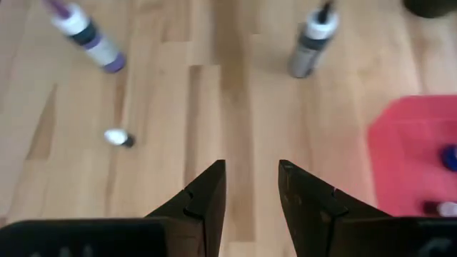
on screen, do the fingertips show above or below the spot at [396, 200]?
above
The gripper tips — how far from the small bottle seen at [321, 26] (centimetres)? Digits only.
18.3
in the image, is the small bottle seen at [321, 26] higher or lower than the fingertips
higher
